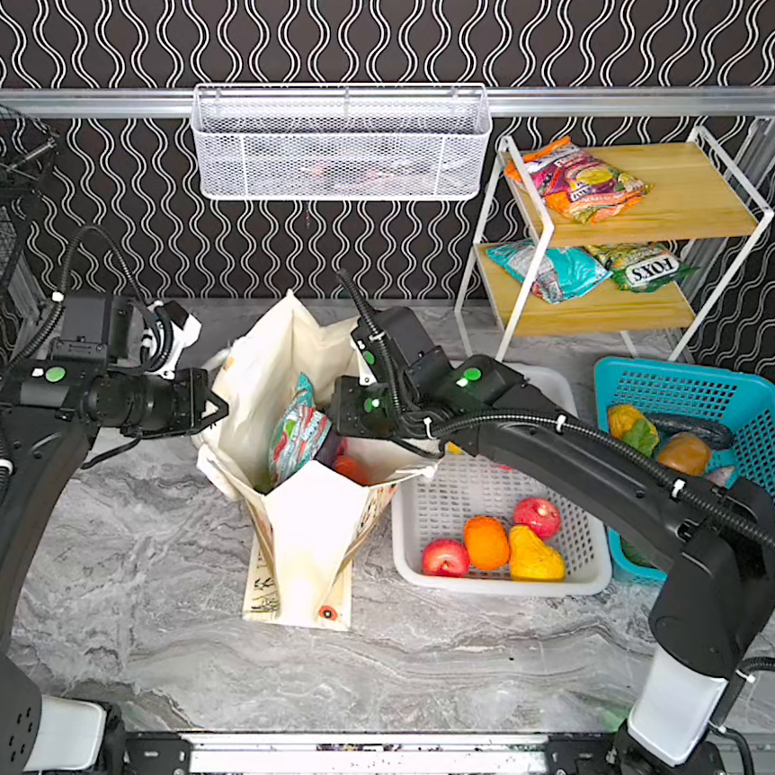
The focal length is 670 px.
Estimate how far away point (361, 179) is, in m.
0.913
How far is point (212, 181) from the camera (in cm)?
92.5
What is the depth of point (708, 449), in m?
0.998
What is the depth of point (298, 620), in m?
0.862
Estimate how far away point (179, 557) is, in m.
0.927
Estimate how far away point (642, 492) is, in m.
0.498
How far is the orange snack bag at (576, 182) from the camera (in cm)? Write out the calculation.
Edge pixels: (526, 154), (627, 209)
Physical size ≈ 14.9 cm
Size in pixels = √((627 − 526)² + (209 − 154)²) = 115 px
Distance from the camera = focal length × physical size ÷ size in pixels = 670 × 14.9 ÷ 115 = 86.8 cm
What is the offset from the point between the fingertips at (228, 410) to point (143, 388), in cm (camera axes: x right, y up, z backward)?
-6.8, 2.8, 12.2
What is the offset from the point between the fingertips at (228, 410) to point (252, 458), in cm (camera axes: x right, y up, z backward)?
1.5, -7.2, -13.1
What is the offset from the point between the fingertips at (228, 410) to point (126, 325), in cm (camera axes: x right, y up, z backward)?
-8.0, 9.0, 13.8
